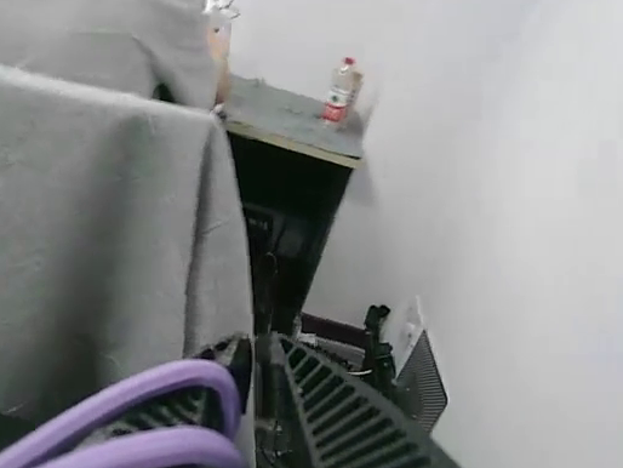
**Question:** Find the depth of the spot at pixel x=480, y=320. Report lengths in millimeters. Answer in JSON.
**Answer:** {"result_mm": 1086}

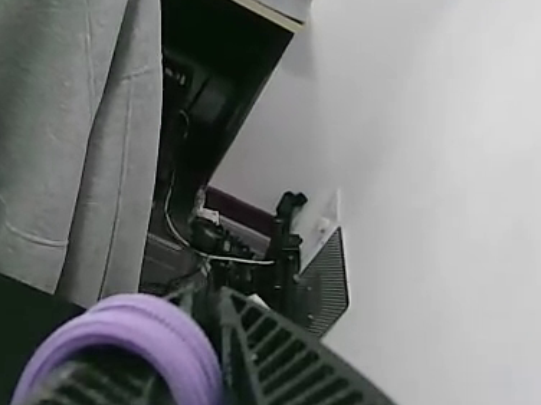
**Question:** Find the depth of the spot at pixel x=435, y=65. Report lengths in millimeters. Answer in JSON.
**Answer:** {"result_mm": 1402}

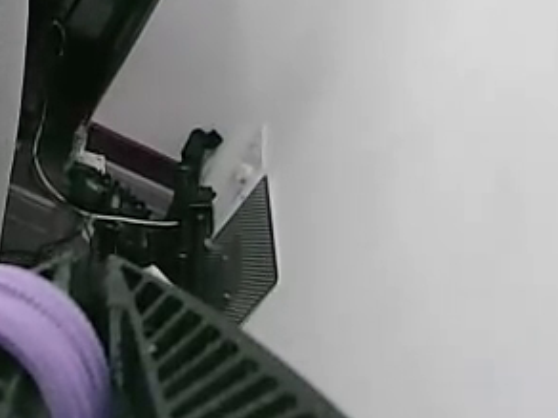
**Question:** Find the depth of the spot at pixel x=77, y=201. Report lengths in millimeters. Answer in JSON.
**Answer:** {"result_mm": 1711}

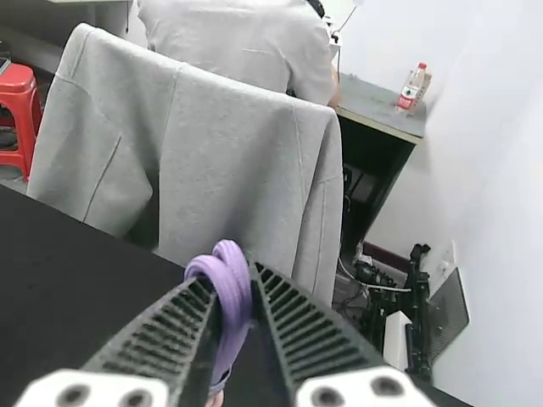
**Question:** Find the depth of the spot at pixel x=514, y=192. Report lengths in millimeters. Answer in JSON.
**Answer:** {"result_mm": 1192}

